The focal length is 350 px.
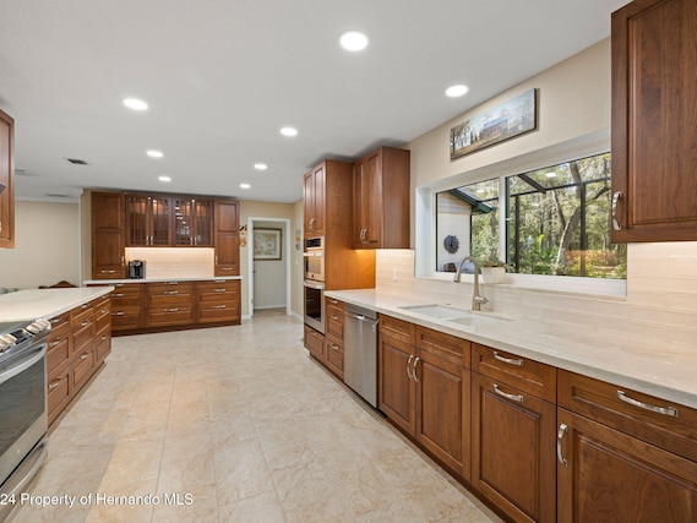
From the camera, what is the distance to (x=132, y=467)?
219cm

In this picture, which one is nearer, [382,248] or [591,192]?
[591,192]

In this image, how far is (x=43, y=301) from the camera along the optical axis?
9.98 ft

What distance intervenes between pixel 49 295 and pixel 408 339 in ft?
11.3

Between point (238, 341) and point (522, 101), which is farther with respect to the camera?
point (238, 341)

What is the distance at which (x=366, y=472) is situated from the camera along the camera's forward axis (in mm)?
2083

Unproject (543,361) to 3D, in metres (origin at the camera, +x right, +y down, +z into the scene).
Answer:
(0.80, 0.41, 1.41)

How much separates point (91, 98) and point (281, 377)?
2.88 m

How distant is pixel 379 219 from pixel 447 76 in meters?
1.48

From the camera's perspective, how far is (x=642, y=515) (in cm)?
110

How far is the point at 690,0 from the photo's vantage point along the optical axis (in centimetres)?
121

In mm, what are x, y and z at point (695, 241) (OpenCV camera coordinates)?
(1330, -75, 1288)

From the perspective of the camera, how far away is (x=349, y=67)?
6.93 ft

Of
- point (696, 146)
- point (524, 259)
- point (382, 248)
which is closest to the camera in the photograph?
point (696, 146)

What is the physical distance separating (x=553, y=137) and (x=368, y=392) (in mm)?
2273

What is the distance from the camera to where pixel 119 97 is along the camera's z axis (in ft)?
8.31

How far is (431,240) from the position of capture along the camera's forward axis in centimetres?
339

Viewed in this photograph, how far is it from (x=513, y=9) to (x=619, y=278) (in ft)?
4.85

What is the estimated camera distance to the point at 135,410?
2985mm

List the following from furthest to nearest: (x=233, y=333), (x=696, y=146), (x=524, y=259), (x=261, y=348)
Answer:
(x=233, y=333) > (x=261, y=348) > (x=524, y=259) > (x=696, y=146)

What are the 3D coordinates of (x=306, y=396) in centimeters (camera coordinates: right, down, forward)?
(-38, 124, 323)

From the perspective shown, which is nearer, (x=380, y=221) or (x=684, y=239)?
(x=684, y=239)

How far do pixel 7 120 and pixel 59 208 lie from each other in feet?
17.4
